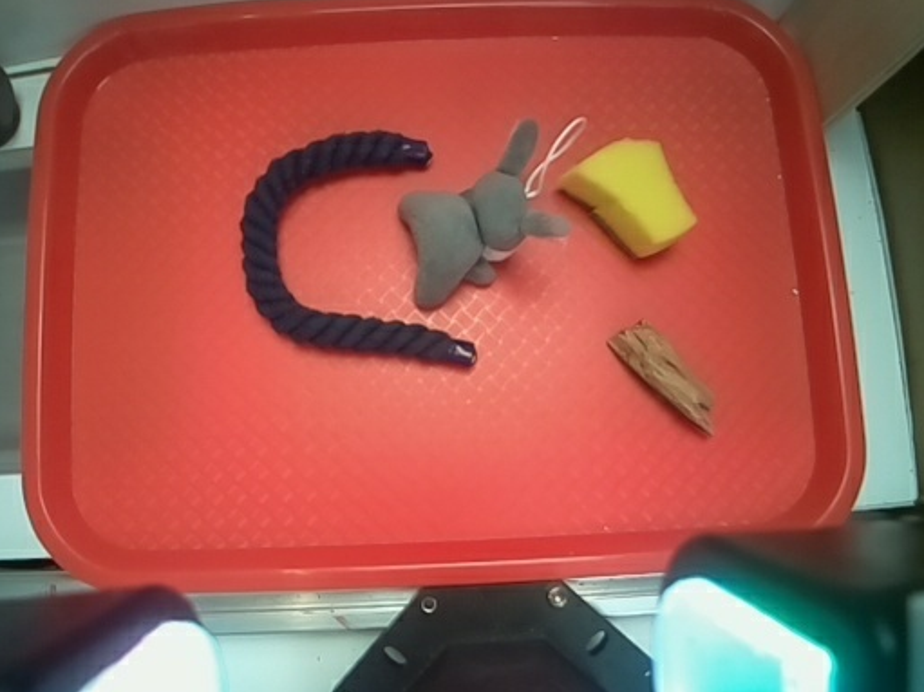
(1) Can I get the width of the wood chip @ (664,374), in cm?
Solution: 2.0 centimeters
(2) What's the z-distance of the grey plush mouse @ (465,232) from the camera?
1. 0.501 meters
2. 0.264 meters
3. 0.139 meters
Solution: 2.
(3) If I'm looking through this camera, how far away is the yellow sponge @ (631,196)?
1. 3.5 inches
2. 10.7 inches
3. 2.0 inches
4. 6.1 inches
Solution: 2.
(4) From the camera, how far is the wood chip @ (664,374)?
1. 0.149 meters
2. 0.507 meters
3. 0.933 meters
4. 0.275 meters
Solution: 4.
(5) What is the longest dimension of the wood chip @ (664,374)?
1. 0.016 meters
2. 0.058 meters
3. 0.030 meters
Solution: 2.
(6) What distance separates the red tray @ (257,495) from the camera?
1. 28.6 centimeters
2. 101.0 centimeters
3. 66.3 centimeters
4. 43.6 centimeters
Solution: 1.
